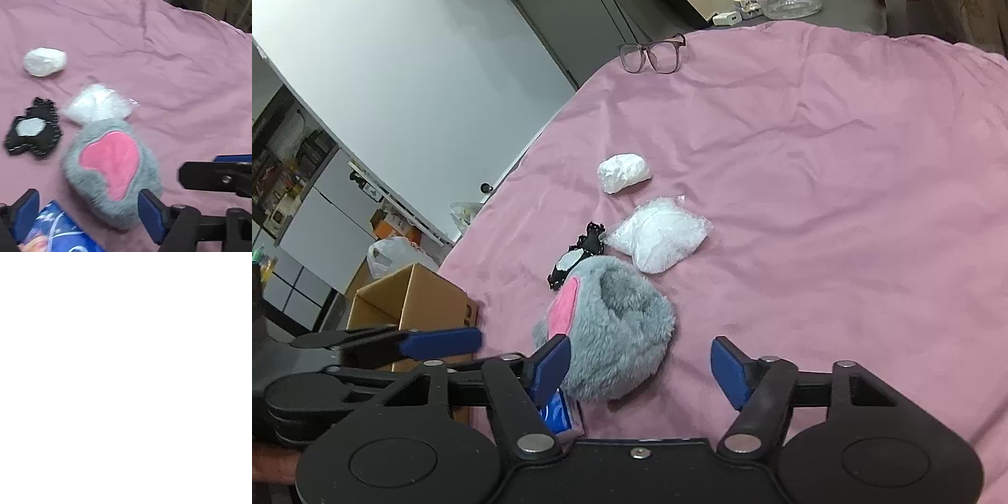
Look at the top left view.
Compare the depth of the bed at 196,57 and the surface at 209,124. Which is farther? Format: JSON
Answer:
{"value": "bed at 196,57"}
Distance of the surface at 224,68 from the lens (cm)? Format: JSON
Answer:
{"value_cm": 43}
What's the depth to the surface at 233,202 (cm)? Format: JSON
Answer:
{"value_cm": 27}
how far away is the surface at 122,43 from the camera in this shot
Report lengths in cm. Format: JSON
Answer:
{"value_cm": 40}
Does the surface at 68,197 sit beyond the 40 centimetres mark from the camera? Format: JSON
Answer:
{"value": false}
